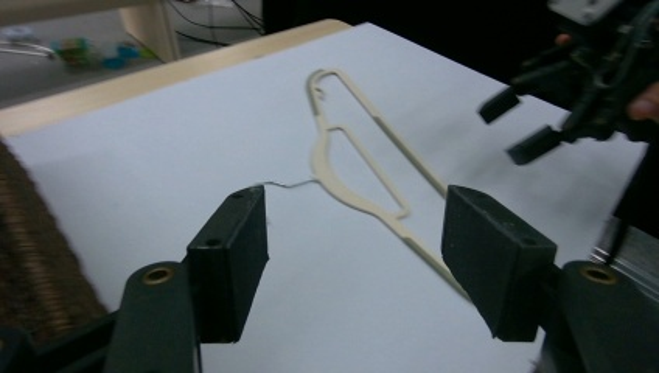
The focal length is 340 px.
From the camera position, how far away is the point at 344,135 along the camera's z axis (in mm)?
416

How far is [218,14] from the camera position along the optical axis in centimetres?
227.7

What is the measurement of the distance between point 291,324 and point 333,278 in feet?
0.165

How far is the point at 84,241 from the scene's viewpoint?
0.283 m

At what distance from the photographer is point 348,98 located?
1.566 feet

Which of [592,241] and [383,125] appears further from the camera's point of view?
[383,125]

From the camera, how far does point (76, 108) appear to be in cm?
44.0

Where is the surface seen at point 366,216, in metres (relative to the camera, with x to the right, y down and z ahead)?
(0.035, 0.029, 0.330)

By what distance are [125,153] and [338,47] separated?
39.0 cm

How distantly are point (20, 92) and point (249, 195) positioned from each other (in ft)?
6.629

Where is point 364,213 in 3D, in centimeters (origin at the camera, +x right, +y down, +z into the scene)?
(3.4, 2.6, 33.4)

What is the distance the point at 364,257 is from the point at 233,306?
23.5 cm

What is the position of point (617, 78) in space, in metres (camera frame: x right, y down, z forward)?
(0.222, -0.084, 0.258)

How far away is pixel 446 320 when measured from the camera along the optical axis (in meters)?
0.266

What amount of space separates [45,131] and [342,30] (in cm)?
53.4

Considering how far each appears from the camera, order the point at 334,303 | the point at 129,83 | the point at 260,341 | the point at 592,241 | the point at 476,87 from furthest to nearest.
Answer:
the point at 476,87 → the point at 129,83 → the point at 592,241 → the point at 334,303 → the point at 260,341

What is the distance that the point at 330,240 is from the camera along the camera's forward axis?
0.308 meters

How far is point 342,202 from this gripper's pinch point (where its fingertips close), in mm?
226

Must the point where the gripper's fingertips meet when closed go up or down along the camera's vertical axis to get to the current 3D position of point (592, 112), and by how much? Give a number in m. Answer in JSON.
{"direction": "up", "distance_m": 0.067}

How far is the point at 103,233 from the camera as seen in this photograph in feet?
0.950

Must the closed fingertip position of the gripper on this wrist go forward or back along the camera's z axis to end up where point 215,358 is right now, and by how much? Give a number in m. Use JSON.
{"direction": "forward", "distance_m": 0.117}

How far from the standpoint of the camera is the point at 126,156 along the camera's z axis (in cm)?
35.8

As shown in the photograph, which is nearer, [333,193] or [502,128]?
[333,193]

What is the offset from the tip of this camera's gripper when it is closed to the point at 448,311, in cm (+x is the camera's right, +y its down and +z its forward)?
(8.6, 9.3, 15.8)

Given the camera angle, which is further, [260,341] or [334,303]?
[334,303]

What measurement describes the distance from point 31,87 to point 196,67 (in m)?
1.558

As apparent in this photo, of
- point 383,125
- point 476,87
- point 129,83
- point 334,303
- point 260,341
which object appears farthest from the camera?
point 476,87
